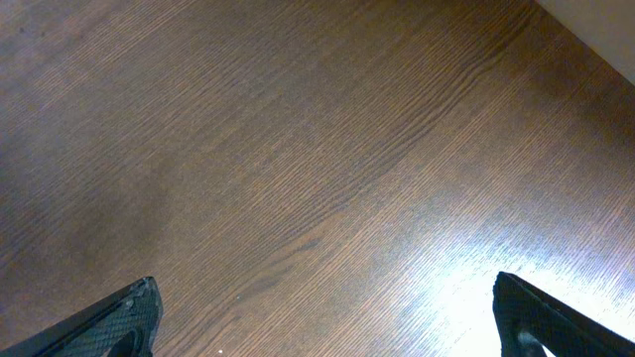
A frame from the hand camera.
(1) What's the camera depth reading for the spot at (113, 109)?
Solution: Maybe 31.7 centimetres.
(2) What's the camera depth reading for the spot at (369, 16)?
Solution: Maybe 35.7 centimetres.
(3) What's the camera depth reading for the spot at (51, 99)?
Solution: Maybe 31.6 centimetres.
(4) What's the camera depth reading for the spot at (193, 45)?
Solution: Maybe 33.7 centimetres.
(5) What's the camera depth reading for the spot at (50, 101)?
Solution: Maybe 31.5 centimetres.
